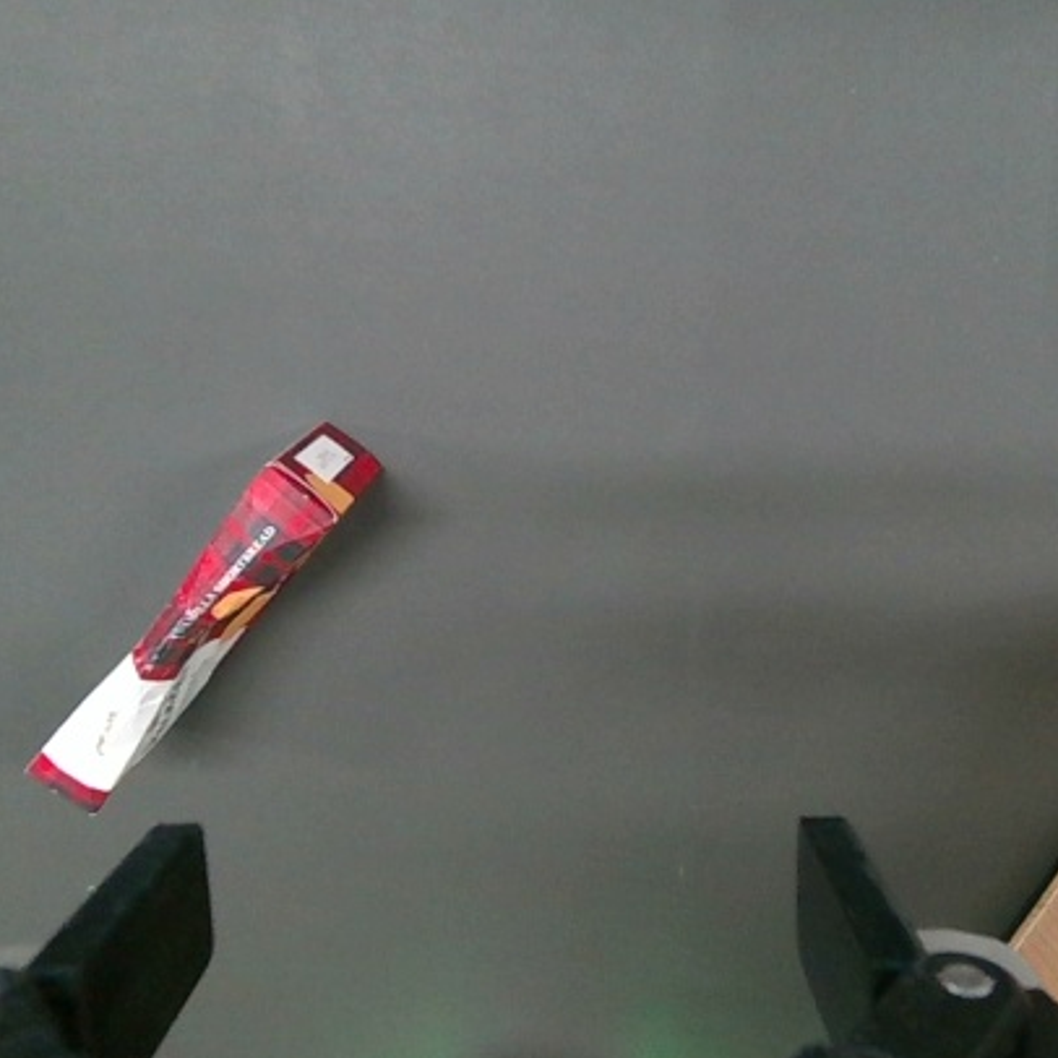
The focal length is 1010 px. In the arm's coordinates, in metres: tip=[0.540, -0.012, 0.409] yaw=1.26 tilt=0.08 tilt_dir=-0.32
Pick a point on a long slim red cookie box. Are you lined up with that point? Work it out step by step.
Long slim red cookie box: at (204, 618)
Where the gripper would land: (544, 418)
Gap right in the image ≈ -0.158 m
Gap up in the image ≈ -0.076 m
Image right, in the arm's axes = (cos(yaw), sin(yaw)) = (cos(1.26), sin(1.26)) = (0.306, 0.952)
Image up, in the arm's axes = (-sin(yaw), cos(yaw)) = (-0.952, 0.306)
Move = gap right × image right + gap up × image up = -0.158 × (0.306, 0.952) + (-0.076) × (-0.952, 0.306) = (0.024, -0.174) m
Target = tip + move = (0.540, -0.012) + (0.024, -0.174) = (0.564, -0.186) m
Distance to move = √(0.024² + (-0.174)²) = 0.176 m
Lined up (within 0.02 m)? 0.176 ≥ 0.02, so no
